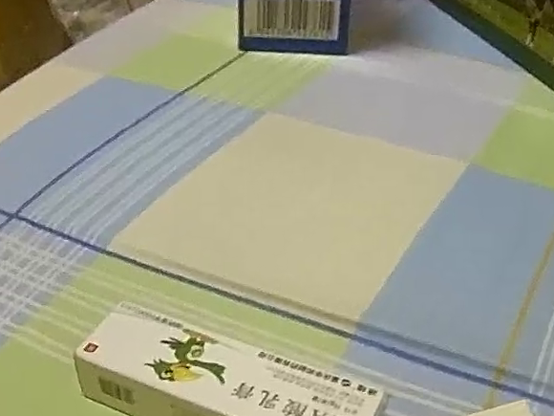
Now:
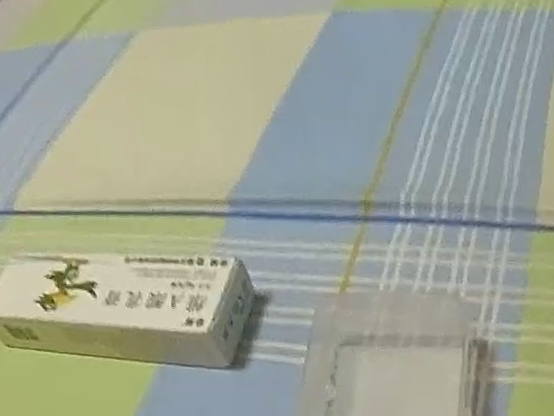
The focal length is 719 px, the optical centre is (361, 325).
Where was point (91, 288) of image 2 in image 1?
[218, 371]
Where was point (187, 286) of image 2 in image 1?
[331, 405]
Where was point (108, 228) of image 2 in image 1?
[220, 308]
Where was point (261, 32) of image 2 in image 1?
[397, 159]
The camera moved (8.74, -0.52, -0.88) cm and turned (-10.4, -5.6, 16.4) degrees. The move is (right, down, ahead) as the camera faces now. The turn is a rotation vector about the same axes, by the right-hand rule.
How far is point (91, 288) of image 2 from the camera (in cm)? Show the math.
Same point in image 1: (218, 371)
Lens distortion: too large to triangulate
Depth by eye: about 29.4 cm
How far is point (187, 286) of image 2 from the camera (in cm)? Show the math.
Same point in image 1: (331, 405)
Lens distortion: small
Corrected for the turn = (331, 405) rotated by (10.4, 5.6, -16.4) degrees = (406, 271)
Disparity in x = 406 - 187 = 219 px
Pixels from centre = 406 - 361 = 45 px
Depth = (focal length * move right - pixels from centre * move ahead) / disparity = (719 * 8.74 - 45 * (-0.88)) / 219 = (6284.06 - (-39.6)) / 219 = 6323.66 / 219 = 28.9 cm
